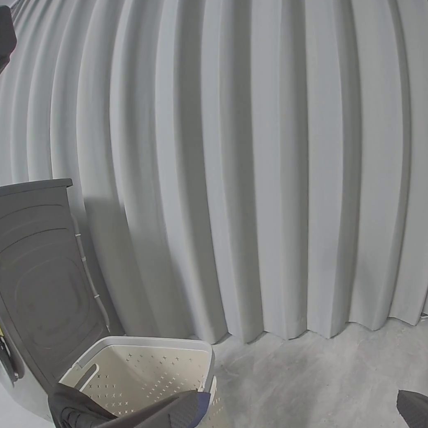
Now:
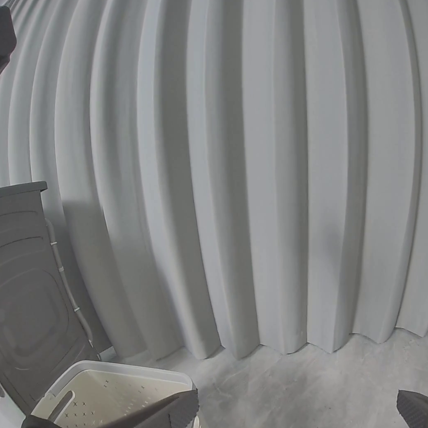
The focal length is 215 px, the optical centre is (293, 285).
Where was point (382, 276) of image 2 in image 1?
[375, 268]
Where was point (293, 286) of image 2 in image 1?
[295, 276]
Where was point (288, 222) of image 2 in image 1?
[291, 219]
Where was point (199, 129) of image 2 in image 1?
[214, 137]
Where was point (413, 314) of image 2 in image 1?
[405, 305]
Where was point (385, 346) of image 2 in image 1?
[379, 333]
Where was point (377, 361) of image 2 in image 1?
[371, 346]
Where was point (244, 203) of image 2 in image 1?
[252, 202]
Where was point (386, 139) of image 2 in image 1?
[377, 146]
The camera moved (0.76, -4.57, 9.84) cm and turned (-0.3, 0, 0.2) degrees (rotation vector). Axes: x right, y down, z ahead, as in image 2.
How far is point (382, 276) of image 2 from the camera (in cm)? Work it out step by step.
Same point in image 1: (375, 268)
Lens distortion: small
Without the rotation = (375, 268) rotated by (0.3, 0, -0.2) degrees = (375, 267)
Parallax in y = 267 − 276 = -9 px, too small to triangulate
Depth ≈ 81.8 cm
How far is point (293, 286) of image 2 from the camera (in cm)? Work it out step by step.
Same point in image 1: (295, 276)
Lens distortion: small
Without the rotation = (295, 276) rotated by (0.3, 0, -0.2) degrees = (295, 275)
Parallax in y = 275 − 286 = -11 px
Pixels from centre = 275 − 285 = -10 px
Depth = (focal length × move down − pixels from centre × move ahead) ÷ parallax = (215 × (-4.57) − (-10) × 9.84) ÷ (-11) = (-982.55 − (-98.4)) ÷ (-11) = -884.15 ÷ (-11) = 80.4 cm
